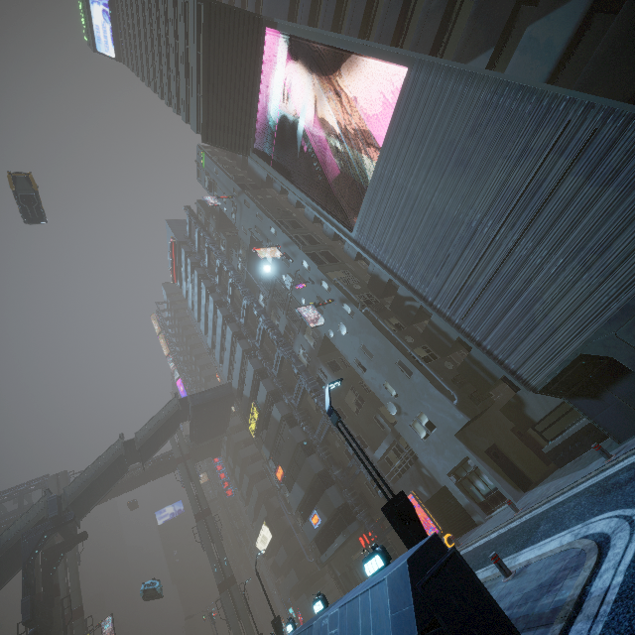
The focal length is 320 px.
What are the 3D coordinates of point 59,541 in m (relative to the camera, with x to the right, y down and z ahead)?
(-32.08, 27.77, 39.41)

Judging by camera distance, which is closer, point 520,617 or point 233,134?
point 520,617

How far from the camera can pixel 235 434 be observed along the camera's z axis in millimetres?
54312

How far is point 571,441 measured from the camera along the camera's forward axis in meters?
14.6

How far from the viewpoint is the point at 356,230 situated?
19.0m

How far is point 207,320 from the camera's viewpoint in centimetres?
4509

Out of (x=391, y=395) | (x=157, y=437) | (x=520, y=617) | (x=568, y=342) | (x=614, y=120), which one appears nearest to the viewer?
(x=520, y=617)

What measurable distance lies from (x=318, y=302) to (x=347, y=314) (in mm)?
2337

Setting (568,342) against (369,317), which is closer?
(568,342)

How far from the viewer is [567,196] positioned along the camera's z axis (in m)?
10.6

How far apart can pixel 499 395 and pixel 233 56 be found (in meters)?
30.9

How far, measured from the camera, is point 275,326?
30.9m

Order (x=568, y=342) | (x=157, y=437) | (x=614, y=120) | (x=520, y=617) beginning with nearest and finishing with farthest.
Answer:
(x=520, y=617), (x=614, y=120), (x=568, y=342), (x=157, y=437)

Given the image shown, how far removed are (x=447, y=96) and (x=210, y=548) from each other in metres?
53.4

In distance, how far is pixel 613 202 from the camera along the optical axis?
9750 mm

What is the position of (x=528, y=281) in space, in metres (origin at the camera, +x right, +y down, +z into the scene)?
(8.03, -1.38, 12.09)

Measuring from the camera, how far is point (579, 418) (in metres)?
14.6

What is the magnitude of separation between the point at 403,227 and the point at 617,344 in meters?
9.68

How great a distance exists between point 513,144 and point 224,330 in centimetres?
3469

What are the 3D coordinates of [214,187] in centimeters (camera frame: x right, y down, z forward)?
(-1301, -1653, 4022)

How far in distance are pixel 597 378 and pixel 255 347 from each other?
28.3m

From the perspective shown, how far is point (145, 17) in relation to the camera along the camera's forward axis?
34.7 m

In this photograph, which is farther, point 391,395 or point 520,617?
point 391,395
